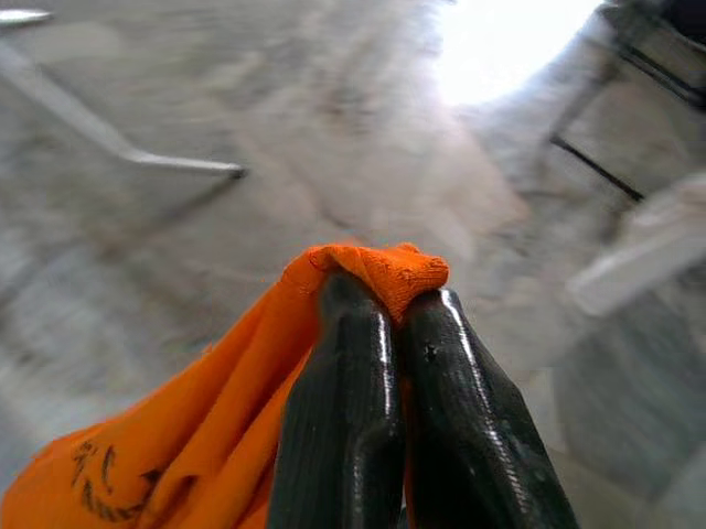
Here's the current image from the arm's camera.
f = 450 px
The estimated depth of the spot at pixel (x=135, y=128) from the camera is 34.6 in.
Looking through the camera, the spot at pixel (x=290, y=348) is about 4.2 in away.
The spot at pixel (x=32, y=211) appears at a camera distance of 31.8 in.
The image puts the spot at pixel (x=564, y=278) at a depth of 39.9 in.
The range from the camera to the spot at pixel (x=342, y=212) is 36.2 in.
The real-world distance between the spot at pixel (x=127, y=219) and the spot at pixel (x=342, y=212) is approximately 16.1 in.
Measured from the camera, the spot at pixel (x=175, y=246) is 32.5 in away.
